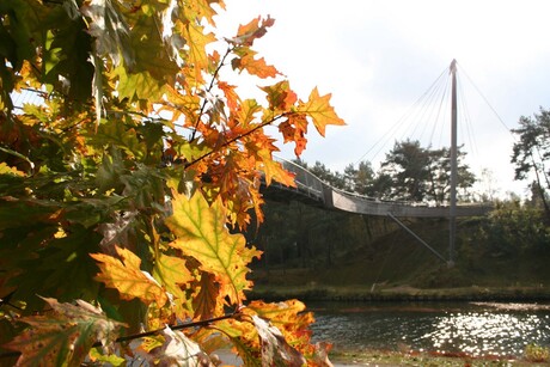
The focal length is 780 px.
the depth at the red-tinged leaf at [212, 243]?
Maybe 37.6 inches.

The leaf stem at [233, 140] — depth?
The depth is 39.1 inches.

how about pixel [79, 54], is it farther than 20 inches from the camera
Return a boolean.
true

